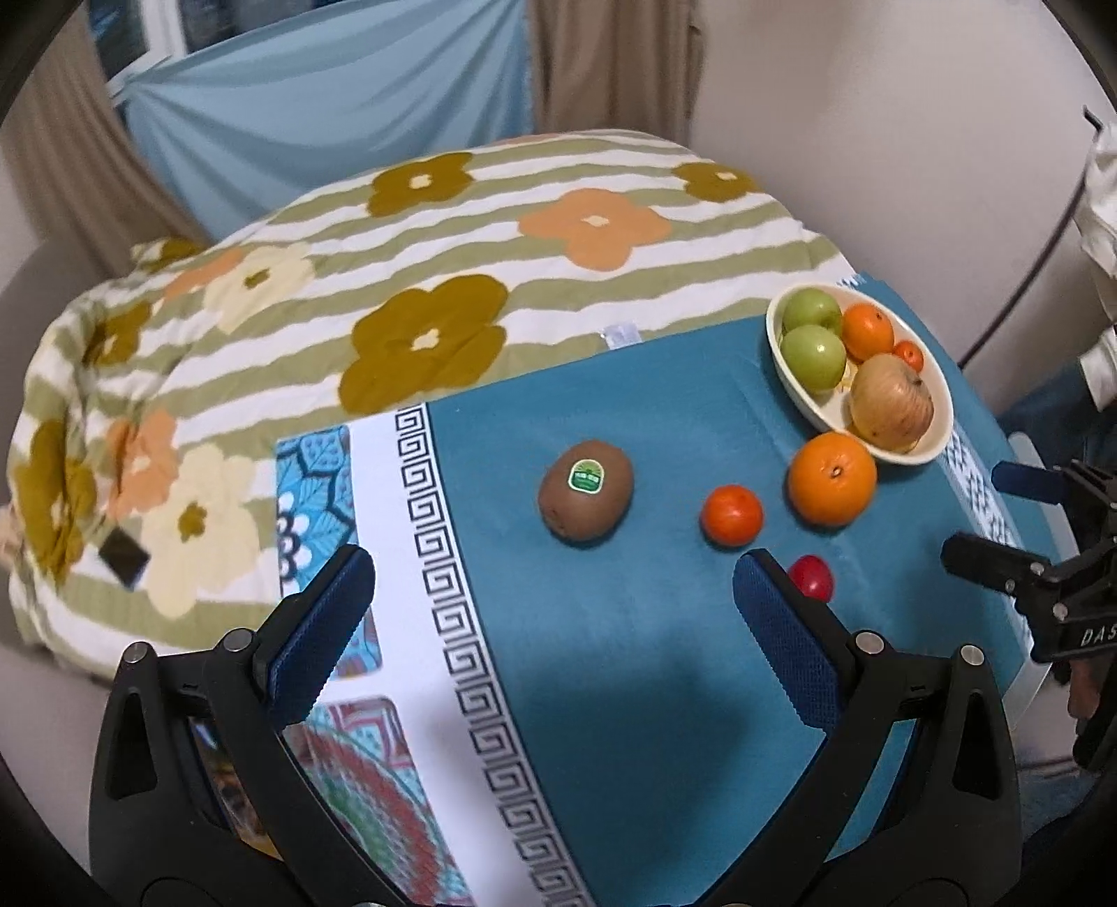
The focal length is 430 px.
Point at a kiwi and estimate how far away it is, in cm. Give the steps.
Location: (587, 486)
Edges: (552, 532), (622, 451)
Span in pixels = √((622 - 552)² + (532 - 451)²) = 107 px
True span ≈ 6.2 cm
Depth = focal length × true span / span in pixels = 430 × 6.2 / 107 = 24.9 cm
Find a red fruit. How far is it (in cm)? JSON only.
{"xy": [812, 578], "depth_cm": 20.7}
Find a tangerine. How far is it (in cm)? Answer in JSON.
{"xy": [831, 474], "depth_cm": 21.8}
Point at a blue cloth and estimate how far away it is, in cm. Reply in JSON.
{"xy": [246, 124], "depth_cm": 79.8}
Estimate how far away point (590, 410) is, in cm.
30.6
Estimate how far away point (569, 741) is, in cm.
18.5
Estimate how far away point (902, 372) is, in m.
0.233
